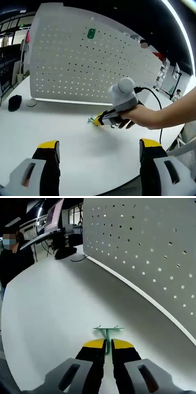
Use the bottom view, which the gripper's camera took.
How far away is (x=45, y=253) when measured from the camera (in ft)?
7.40

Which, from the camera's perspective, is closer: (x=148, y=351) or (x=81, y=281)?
(x=148, y=351)

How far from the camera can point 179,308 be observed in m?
0.11

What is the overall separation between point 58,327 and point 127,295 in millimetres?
151

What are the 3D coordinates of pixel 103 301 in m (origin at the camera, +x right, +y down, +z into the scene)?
(0.012, 0.010, 0.169)

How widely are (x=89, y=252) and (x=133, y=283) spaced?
18.5 cm

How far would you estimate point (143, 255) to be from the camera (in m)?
0.13

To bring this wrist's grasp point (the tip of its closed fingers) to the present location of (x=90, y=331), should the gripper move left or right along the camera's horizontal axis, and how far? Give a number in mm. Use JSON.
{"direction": "left", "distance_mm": 38}

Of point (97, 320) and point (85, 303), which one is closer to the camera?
point (97, 320)

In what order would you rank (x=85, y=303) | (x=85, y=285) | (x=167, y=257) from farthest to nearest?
(x=85, y=285) > (x=85, y=303) > (x=167, y=257)

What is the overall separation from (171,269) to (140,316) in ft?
0.34

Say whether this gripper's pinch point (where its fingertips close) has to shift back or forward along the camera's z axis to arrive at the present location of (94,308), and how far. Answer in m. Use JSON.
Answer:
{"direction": "forward", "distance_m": 0.034}

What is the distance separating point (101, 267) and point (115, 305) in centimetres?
13.7

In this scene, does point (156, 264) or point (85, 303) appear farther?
point (85, 303)

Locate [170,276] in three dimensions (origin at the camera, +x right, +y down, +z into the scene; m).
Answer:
(0.119, -0.033, 0.102)

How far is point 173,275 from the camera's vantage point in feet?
0.32

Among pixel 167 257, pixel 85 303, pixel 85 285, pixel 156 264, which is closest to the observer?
pixel 167 257

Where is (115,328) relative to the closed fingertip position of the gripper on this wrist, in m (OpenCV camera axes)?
(0.002, -0.006, 0.006)

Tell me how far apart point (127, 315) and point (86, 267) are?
18.4cm

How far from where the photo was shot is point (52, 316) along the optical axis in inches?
5.80

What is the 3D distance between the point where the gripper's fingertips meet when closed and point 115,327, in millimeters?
11

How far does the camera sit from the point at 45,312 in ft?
0.50

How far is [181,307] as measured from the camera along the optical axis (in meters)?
0.10

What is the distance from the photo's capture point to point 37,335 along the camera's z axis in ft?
0.39

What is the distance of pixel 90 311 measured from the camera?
0.15m

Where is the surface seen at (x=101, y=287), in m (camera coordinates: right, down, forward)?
(0.009, -0.019, 0.193)

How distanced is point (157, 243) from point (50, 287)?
0.817 ft
